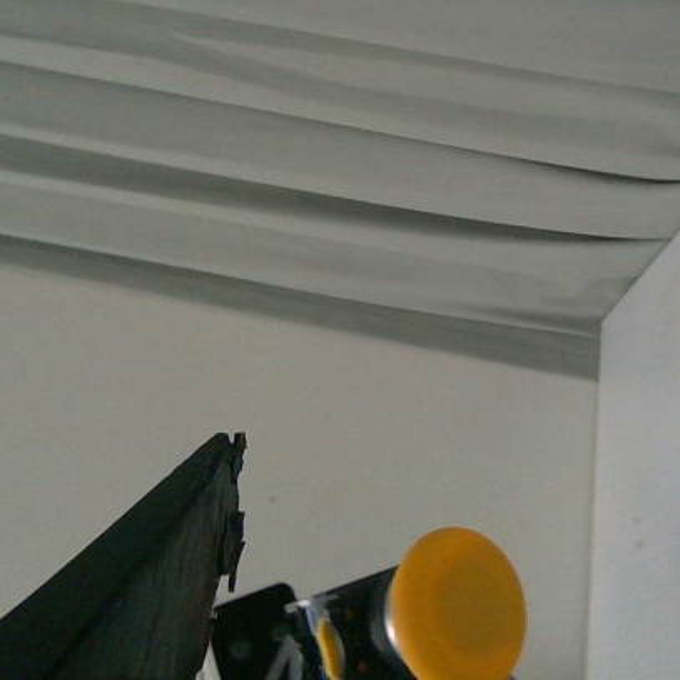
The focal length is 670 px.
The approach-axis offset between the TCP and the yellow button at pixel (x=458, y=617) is 0.029 m.
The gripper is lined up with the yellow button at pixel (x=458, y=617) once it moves 0.001 m to the left and 0.088 m down.
